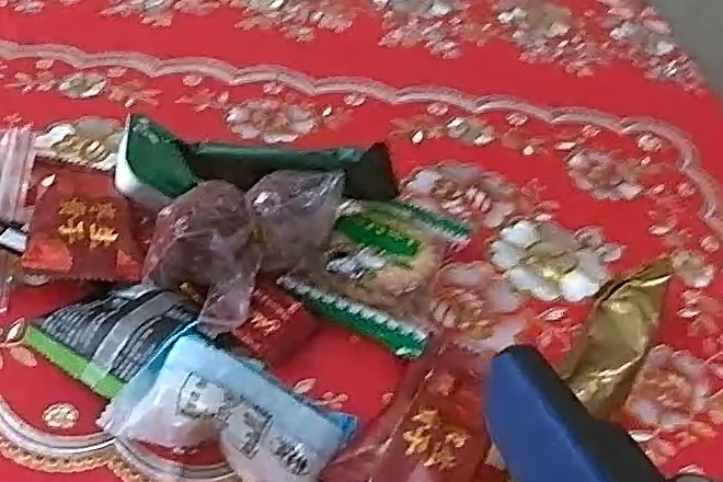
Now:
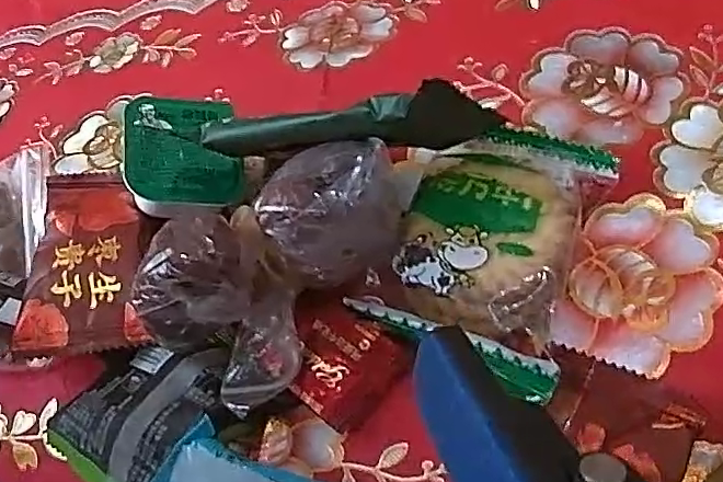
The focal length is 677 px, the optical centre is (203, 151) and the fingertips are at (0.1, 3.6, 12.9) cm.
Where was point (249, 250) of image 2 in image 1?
[249, 218]
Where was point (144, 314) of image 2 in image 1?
[178, 240]
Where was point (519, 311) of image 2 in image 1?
[403, 301]
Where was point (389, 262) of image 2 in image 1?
[319, 255]
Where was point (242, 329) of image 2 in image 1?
[227, 272]
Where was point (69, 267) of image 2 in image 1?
[74, 216]
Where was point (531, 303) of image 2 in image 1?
[410, 298]
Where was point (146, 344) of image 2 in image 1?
[127, 281]
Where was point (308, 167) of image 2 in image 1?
[286, 179]
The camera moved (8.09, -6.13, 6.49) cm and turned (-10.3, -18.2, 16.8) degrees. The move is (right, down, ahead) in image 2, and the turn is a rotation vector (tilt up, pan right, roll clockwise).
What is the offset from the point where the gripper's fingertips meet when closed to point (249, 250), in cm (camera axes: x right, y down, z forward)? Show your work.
Match in image 1: (249, 218)
Lens distortion: small
Without the rotation = (249, 218) rotated by (10.3, 18.2, -16.8) degrees = (476, 46)
Shift in x = 476 - 249 = 227 px
Pixels from centre = 476 - 203 = 273 px
Depth = (focal length * move right - pixels from centre * move ahead) / shift = (677 * 8.09 - 273 * 6.49) / 227 = (5476.93 - 1771.77) / 227 = 3705.16 / 227 = 16.3 cm
Right of the camera = (x - centre x) * depth / focal length = (249 - 203) * 16.3 / 677 = 1.1 cm
Down from the camera = (y - centre y) * depth / focal length = (250 - 151) * 16.3 / 677 = 2.4 cm
From the fingertips = (right, down, depth) - fingertips = (1.1, 2.4, 16.3) - (0.1, 3.6, 12.9) = (1.0, -1.2, 3.4) cm
Would the fingertips close on that exact spot? no
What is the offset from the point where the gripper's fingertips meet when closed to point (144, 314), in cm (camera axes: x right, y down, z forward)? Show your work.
Match in image 1: (178, 240)
Lens distortion: small
Without the rotation = (178, 240) rotated by (10.3, 18.2, -16.8) degrees = (405, 91)
Shift in x = 405 - 144 = 261 px
Pixels from centre = 405 - 203 = 202 px
Depth = (focal length * move right - pixels from centre * move ahead) / shift = (677 * 8.09 - 202 * 6.49) / 261 = (5476.93 - 1310.98) / 261 = 4165.95 / 261 = 16.0 cm
Right of the camera = (x - centre x) * depth / focal length = (144 - 203) * 16.0 / 677 = -1.4 cm
Down from the camera = (y - centre y) * depth / focal length = (314 - 151) * 16.0 / 677 = 3.9 cm
From the fingertips = (right, down, depth) - fingertips = (-1.4, 3.9, 16.0) - (0.1, 3.6, 12.9) = (-1.5, 0.3, 3.1) cm
Would the fingertips close on that exact spot? no
